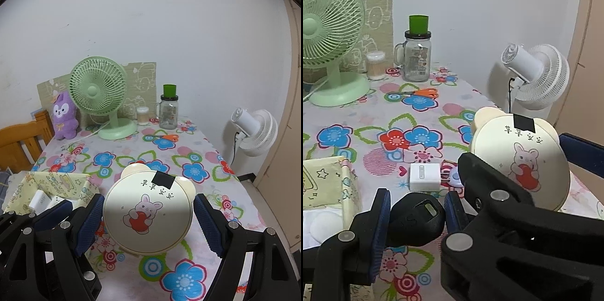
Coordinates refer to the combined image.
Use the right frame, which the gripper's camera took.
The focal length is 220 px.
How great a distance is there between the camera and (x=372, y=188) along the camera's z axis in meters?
0.314

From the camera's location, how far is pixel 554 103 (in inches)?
51.59

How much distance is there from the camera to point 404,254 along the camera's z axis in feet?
0.811

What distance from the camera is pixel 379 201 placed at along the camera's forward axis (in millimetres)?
101

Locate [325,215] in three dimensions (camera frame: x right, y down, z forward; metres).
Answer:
(-0.160, 0.086, 0.236)

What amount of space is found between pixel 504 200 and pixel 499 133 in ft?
0.221

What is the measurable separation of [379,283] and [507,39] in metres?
0.955

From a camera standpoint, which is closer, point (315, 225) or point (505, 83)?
point (315, 225)

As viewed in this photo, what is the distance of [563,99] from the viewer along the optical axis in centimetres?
125.1

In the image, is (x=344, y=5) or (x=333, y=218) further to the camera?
(x=344, y=5)

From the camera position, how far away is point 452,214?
4.00 inches

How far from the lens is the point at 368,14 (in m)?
0.509

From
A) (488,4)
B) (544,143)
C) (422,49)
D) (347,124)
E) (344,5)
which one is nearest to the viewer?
(544,143)

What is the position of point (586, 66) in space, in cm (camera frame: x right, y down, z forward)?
(78.9, -45.6, 103.0)

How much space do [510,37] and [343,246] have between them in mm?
988

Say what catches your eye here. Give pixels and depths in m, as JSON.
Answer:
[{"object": "yellow cartoon-print box", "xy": [327, 174], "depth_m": 0.223}, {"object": "white fan", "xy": [538, 75], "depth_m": 0.779}, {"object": "green desk fan", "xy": [317, 32], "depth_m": 0.303}, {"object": "white plug adapter", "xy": [424, 177], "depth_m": 0.314}, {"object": "tiny screen", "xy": [418, 222], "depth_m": 0.105}, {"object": "cotton-swab tub", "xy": [376, 66], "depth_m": 0.555}]

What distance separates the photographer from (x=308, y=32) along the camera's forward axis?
0.960 feet

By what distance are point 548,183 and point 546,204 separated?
14mm
